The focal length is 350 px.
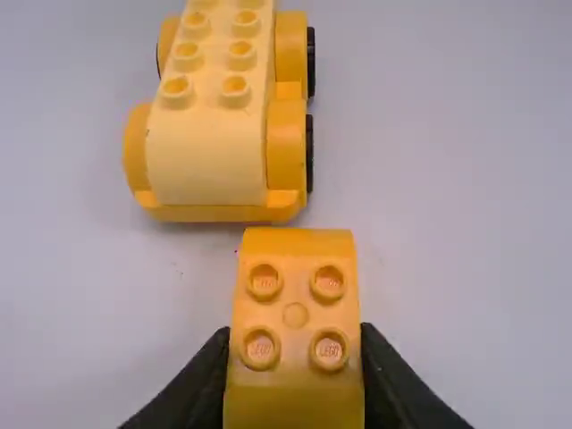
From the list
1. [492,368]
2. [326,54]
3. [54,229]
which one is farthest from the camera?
[326,54]

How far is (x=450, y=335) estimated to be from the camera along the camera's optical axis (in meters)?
0.104

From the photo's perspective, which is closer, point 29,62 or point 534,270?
point 534,270

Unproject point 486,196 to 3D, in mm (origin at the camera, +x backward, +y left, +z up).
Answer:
(-127, -71, 8)

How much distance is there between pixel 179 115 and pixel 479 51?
0.486 feet

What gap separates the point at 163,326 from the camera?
0.109 meters

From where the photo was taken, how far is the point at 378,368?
6.8 centimetres

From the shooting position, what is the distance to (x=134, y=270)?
0.119 metres

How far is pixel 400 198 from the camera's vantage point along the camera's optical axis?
0.420ft

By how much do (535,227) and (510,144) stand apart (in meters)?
0.037

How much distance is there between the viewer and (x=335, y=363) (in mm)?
79

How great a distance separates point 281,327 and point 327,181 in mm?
65

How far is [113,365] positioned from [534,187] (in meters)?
0.156

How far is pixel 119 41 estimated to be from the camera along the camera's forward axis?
0.594ft

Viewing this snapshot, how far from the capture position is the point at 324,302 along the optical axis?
0.086 meters

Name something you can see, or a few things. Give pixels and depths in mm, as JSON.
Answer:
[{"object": "curved block", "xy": [295, 315], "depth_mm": 85}]

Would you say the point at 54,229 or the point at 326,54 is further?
the point at 326,54

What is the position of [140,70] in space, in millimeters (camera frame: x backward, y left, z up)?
(-169, 75, 72)
